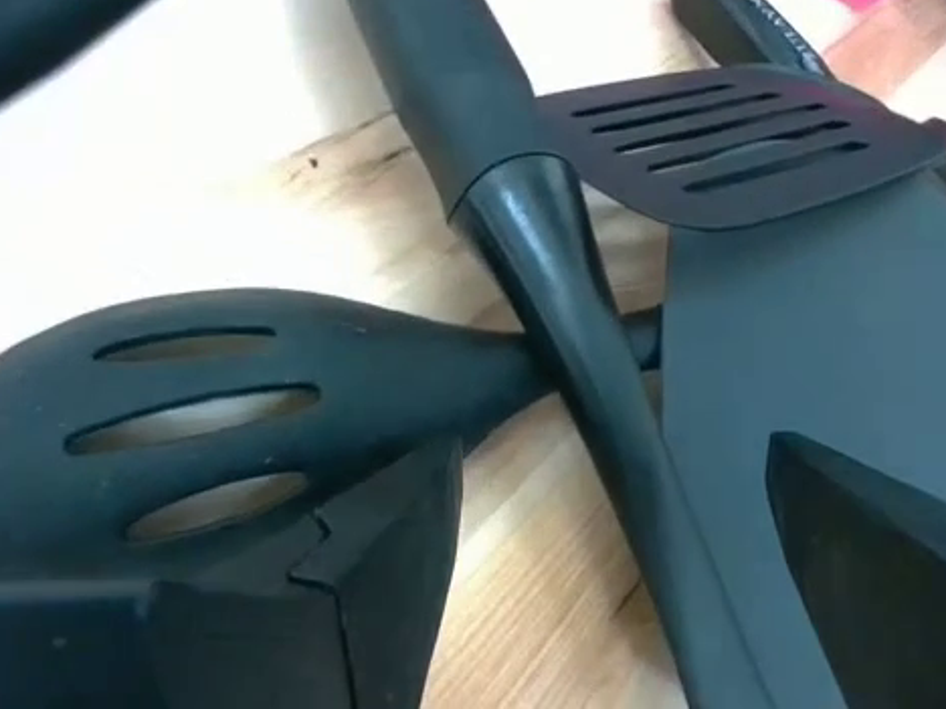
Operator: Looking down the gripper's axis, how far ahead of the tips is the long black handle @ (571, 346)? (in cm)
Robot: about 2.0 centimetres
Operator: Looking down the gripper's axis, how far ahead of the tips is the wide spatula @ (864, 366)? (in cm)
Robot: about 4.3 centimetres
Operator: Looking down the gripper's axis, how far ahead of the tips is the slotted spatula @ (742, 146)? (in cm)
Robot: about 6.0 centimetres
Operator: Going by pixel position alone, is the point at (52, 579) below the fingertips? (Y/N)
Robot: Y
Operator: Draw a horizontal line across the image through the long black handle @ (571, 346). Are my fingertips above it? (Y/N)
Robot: N
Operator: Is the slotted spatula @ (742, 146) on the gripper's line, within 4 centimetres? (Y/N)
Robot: N
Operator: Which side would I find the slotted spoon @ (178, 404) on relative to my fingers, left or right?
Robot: left
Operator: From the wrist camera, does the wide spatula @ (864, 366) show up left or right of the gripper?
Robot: right
